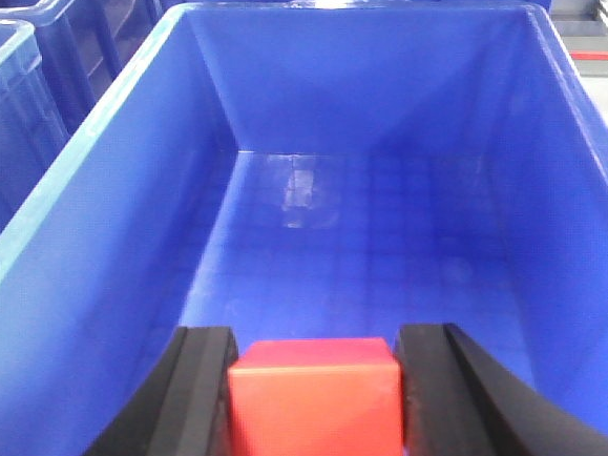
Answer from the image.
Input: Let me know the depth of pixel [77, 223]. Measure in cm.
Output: 33.5
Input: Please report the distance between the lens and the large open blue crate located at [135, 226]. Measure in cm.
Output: 41.5
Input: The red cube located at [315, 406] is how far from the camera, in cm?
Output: 9.8
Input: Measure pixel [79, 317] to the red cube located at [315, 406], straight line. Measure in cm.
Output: 28.4
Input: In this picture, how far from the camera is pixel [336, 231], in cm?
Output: 51.5
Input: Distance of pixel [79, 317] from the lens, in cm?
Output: 34.0
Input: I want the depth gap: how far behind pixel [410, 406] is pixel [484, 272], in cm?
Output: 37.6
